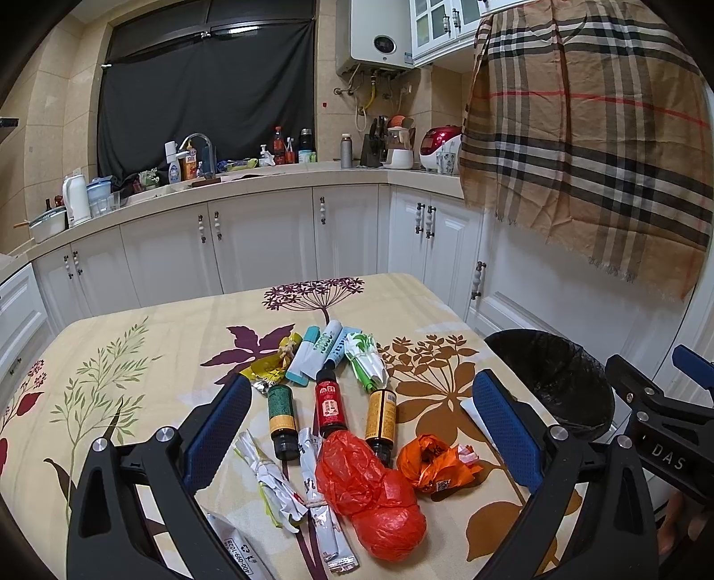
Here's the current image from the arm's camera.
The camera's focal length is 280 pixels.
From where the picture was taken, pixel x=568, y=344 is about 41.1 centimetres away.
The distance from the camera to pixel x=448, y=383 is 26.1 centimetres.
Measured from the camera, the closer of pixel x=545, y=339 and pixel x=263, y=334 is pixel x=263, y=334.
From the viewpoint, pixel x=543, y=362 is farther than pixel x=132, y=328 by approximately 10.9 centimetres.
Along the camera's viewing axis, pixel x=289, y=83 is 124.3 centimetres out.
